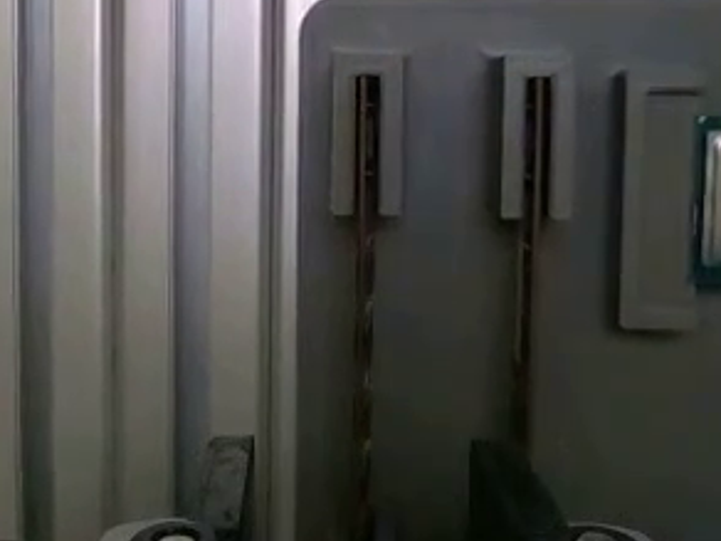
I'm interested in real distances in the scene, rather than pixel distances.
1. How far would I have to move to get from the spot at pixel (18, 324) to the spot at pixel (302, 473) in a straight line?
Estimated: 7.9cm.
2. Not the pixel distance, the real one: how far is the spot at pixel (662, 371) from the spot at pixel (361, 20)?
The distance is about 10.7cm.
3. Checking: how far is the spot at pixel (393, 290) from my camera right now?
23.3cm, roughly.
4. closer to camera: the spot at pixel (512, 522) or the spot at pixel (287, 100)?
Should be the spot at pixel (512, 522).
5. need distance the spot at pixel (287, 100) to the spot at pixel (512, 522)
13.3cm
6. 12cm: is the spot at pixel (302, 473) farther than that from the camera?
yep
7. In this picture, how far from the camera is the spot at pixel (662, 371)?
I'd say 23.5cm.
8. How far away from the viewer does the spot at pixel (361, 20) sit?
22.3cm or so.
